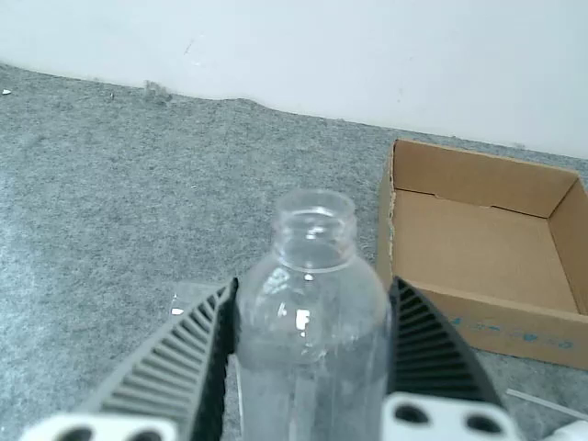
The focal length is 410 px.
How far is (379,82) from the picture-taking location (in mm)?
492

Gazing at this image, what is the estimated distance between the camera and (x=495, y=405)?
0.076 m

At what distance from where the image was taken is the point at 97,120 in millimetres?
445

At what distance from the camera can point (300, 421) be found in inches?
4.40

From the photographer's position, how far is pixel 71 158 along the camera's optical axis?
0.398 meters

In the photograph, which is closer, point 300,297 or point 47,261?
point 300,297

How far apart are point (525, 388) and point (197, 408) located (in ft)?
0.902

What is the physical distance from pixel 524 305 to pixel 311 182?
8.39 inches

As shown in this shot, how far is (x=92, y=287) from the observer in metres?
0.295

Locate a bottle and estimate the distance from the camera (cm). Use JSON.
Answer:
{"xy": [311, 340], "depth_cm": 10.4}

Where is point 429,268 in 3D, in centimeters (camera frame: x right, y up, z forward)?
(11.7, -3.9, 35.3)

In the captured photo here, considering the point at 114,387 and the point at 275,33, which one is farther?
the point at 275,33

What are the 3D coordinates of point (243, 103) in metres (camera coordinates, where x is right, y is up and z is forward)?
(-0.059, 0.144, 0.497)

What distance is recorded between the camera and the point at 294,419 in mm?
112

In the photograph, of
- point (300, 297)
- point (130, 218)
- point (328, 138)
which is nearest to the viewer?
point (300, 297)

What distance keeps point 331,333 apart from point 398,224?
29.8 centimetres

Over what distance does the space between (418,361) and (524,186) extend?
0.375 metres

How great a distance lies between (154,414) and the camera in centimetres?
7.7
